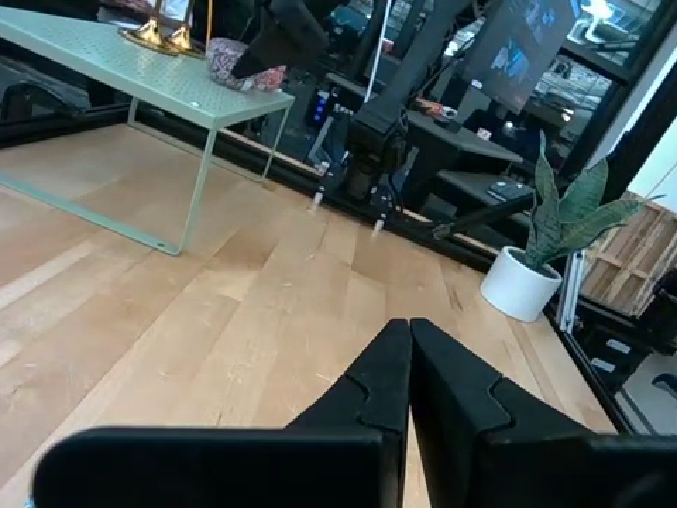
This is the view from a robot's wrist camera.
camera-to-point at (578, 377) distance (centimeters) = 55.5
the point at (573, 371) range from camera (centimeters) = 56.0
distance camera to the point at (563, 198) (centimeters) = 63.8
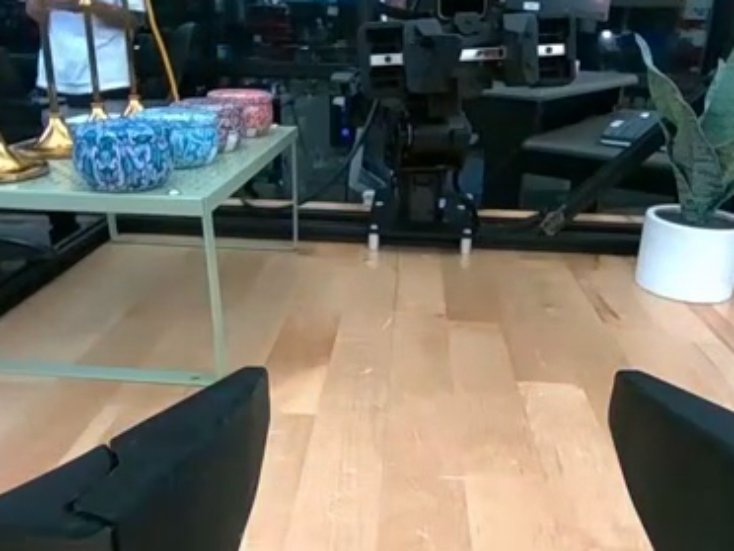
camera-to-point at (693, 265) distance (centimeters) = 60.1
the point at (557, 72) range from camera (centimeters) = 56.9
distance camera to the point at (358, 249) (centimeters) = 73.5
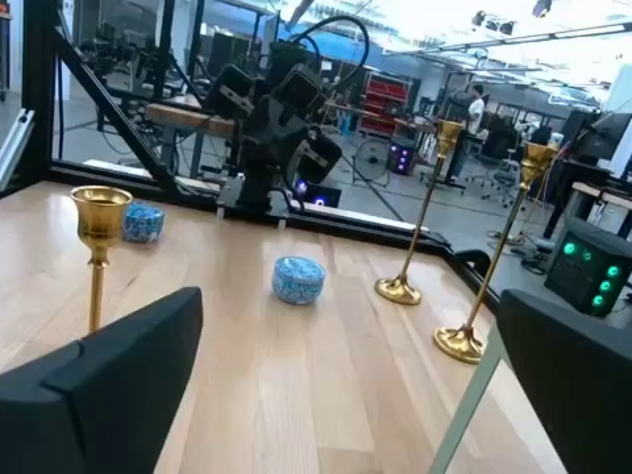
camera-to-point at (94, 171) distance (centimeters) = 74.3
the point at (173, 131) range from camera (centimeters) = 200.0
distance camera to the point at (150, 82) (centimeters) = 215.0
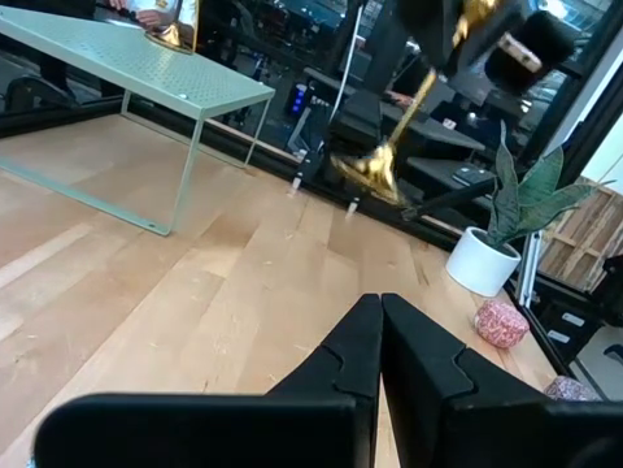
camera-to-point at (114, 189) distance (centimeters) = 47.7
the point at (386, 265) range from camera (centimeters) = 58.9
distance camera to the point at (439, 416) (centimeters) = 5.9
